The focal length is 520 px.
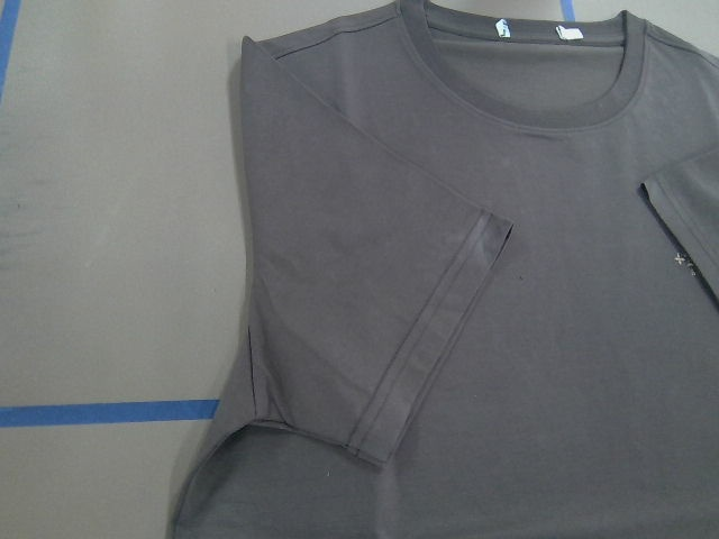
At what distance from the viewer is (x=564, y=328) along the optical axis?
325mm

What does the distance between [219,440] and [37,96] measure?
0.238 metres

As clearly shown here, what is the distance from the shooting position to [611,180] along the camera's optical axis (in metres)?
0.368

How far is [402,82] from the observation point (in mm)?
368

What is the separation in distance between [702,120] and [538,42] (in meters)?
0.140

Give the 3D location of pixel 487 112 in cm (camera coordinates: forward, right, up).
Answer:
(37.1, 9.0, 11.4)

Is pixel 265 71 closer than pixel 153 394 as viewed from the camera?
No

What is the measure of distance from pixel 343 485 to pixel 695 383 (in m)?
0.229

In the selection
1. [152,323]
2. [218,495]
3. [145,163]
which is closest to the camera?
[218,495]

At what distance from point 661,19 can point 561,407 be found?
340 mm

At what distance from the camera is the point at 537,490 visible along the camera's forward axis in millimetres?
289

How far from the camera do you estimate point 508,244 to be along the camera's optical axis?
338 mm

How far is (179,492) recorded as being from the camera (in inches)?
10.32

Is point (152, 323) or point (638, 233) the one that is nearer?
point (152, 323)

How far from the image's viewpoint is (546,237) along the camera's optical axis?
0.345 metres

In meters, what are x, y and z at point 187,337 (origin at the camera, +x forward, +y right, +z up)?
(0.288, -0.095, -0.036)

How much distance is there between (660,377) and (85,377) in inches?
13.13

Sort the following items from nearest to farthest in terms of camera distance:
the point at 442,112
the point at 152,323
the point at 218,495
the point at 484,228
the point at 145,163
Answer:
1. the point at 218,495
2. the point at 152,323
3. the point at 145,163
4. the point at 484,228
5. the point at 442,112

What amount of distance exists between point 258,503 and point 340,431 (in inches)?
2.14

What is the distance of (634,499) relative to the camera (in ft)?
0.970

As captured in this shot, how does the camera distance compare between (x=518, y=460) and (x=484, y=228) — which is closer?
(x=518, y=460)

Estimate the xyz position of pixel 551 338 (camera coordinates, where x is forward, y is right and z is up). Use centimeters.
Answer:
(32.1, 11.7, -4.1)

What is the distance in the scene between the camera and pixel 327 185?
1.088 feet
